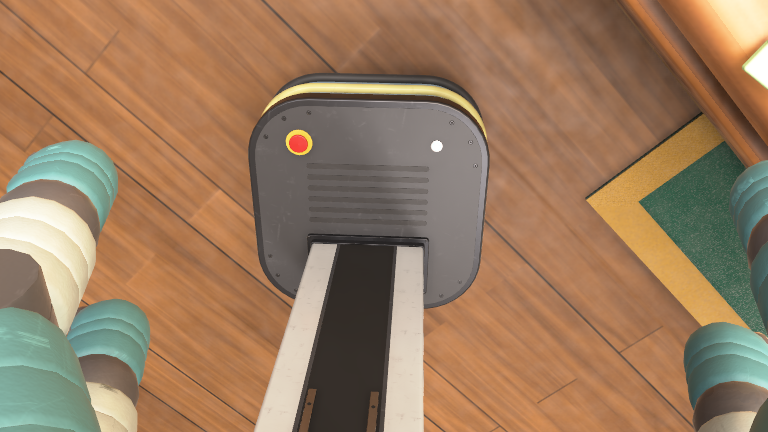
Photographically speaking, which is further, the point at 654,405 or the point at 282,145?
the point at 654,405

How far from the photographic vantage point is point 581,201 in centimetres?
138.8

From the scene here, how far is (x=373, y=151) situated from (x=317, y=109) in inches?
4.81

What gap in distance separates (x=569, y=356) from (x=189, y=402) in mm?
1052

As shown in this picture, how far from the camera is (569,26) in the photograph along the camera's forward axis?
1214 mm

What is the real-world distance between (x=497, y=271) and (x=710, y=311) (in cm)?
52.3

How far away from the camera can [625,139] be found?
131.5 centimetres

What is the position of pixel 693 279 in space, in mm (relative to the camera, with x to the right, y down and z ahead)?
(726, 149, 1450)

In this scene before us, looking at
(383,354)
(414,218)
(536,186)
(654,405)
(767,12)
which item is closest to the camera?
(767,12)

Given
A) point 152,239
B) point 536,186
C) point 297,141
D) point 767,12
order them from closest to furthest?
point 767,12 → point 297,141 → point 536,186 → point 152,239

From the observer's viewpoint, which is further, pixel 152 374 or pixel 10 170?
pixel 152 374

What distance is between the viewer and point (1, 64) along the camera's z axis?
1315mm

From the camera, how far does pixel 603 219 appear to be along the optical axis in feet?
4.612

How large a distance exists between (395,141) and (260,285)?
25.27 inches

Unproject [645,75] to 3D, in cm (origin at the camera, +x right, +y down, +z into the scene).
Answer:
(52.9, -28.4, 125.0)

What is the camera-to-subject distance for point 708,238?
4.600 ft

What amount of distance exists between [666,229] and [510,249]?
34.9 cm

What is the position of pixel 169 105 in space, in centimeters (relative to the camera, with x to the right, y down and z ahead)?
(-46.4, -23.9, 133.7)

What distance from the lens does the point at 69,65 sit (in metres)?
1.307

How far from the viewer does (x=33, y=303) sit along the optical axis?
73 mm

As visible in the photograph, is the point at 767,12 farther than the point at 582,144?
No

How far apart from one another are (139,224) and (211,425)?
0.664 m

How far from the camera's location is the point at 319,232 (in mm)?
1179
